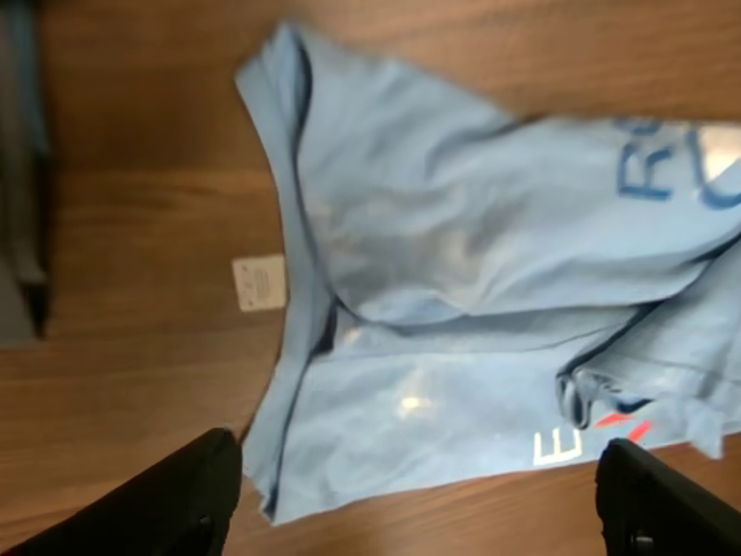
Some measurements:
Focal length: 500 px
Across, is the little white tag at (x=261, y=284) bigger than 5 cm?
no
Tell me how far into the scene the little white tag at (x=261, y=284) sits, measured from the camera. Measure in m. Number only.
0.242
